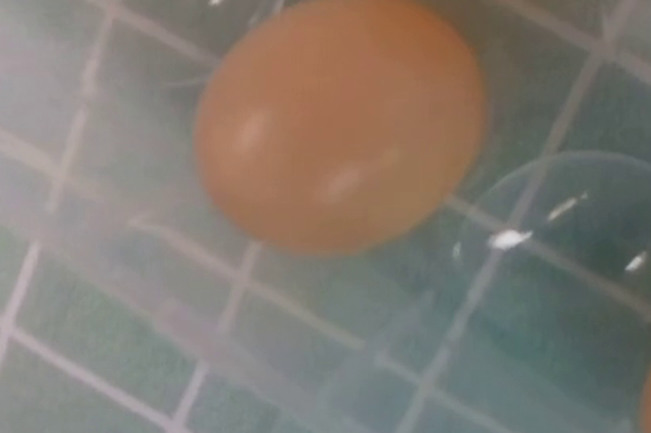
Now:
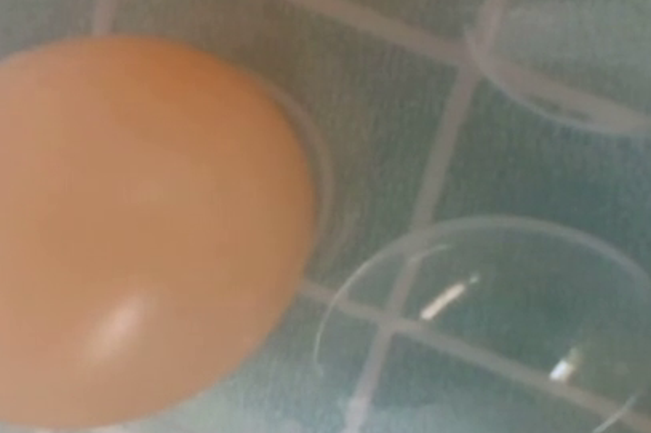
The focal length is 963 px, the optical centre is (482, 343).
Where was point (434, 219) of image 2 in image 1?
[558, 150]
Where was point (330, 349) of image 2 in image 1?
[462, 248]
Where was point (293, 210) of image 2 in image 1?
[475, 118]
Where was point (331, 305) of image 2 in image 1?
[467, 215]
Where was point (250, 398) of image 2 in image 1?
[395, 281]
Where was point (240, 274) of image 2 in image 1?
[438, 150]
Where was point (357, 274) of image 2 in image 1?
[493, 192]
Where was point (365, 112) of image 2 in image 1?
[521, 75]
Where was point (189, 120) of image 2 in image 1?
[426, 45]
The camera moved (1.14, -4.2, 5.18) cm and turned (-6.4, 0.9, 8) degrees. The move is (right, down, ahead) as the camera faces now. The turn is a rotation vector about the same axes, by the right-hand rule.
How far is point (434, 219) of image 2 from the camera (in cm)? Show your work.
In image 1: (558, 150)
Lens distortion: small
Corrected for the turn = (558, 150) rotated by (6.4, -0.9, -8) degrees = (509, 28)
Disparity in y = 28 − 219 = -191 px
Pixels from centre = 28 − 343 = -315 px
Depth = (focal length × move down − pixels from centre × move ahead) / disparity = (963 × (-4.2) − (-315) × 5.18) / (-191) = (-4044.6 − (-1631.7)) / (-191) = -2412.9 / (-191) = 12.6 cm
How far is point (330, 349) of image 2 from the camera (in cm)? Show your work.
In image 1: (462, 248)
Lens distortion: small
Corrected for the turn = (462, 248) rotated by (6.4, -0.9, -8) degrees = (426, 143)
Disparity in y = 143 − 349 = -206 px
Pixels from centre = 143 − 343 = -200 px
Depth = (focal length × move down − pixels from centre × move ahead) / disparity = (963 × (-4.2) − (-200) × 5.18) / (-206) = (-4044.6 − (-1036)) / (-206) = -3008.6 / (-206) = 14.6 cm
